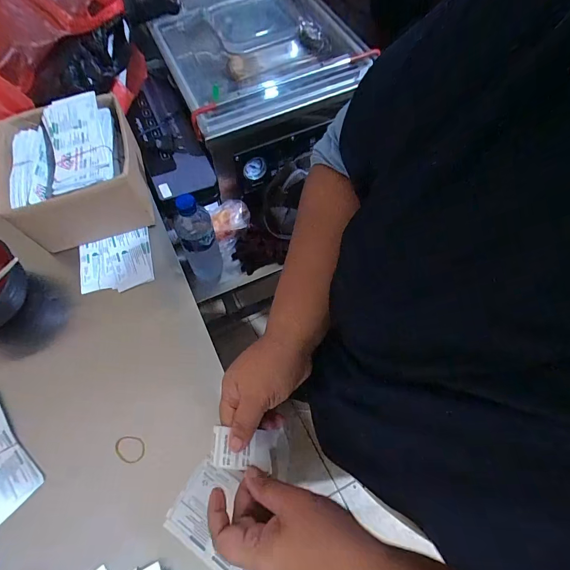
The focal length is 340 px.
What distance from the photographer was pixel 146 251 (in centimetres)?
51.4

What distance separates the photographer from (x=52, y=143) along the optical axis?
468 mm

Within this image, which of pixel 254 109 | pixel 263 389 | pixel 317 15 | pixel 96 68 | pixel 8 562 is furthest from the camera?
pixel 317 15

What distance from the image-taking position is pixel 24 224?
17.17 inches

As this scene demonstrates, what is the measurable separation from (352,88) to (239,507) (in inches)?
25.56

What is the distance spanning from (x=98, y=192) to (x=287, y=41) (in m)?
0.431

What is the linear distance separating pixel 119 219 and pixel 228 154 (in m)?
0.251

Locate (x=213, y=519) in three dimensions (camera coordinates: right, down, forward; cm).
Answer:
(-6.2, 19.7, 28.2)

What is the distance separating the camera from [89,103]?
19.35 inches

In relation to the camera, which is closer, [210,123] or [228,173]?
[210,123]

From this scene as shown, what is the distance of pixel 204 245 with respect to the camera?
0.589 metres

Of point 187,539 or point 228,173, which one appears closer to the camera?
point 187,539

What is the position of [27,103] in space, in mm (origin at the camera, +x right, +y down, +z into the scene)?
(-401, -281, 491)

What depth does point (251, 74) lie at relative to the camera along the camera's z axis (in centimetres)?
59.5

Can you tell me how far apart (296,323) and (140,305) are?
0.293 m

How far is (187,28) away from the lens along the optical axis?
0.659 metres

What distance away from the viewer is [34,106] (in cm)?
49.2

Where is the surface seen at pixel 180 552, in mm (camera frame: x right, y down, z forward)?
(-116, 291, 361)

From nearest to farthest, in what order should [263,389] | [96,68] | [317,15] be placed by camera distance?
[263,389] → [96,68] → [317,15]

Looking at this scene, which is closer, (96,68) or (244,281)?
(96,68)

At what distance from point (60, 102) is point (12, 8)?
0.201 m

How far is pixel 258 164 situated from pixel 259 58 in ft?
0.594

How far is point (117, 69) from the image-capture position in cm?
54.2
